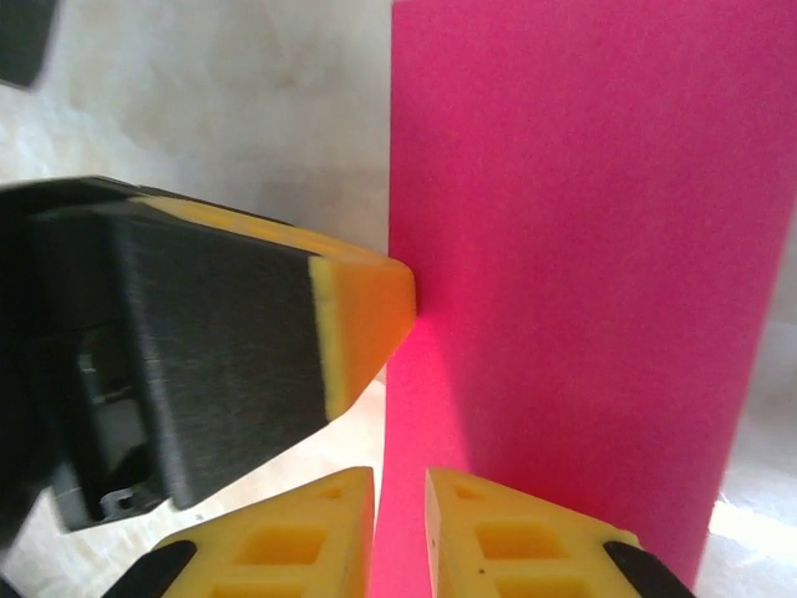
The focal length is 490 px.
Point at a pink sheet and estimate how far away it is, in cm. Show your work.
Position in the image: (593, 175)
Opposite edges: (419, 292), (766, 306)
Size in pixels = sqrt((766 - 419)^2 + (306 - 292)^2) = 347 px
Real size ≈ 7.2 cm
Distance from the camera = focal length * real size / size in pixels = 490 * 7.2 / 347 = 10.2 cm
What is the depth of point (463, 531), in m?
0.066
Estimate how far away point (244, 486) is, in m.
0.182
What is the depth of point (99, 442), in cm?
8.4
